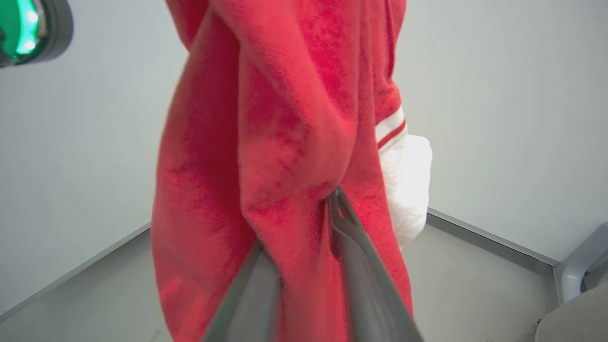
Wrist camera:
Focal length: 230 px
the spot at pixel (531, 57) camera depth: 41.2 cm
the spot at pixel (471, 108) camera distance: 50.6 cm
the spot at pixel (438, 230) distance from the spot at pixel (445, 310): 25.4 cm
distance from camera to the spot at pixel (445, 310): 52.1 cm
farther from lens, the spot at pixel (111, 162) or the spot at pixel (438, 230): the spot at pixel (438, 230)
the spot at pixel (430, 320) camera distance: 50.4 cm
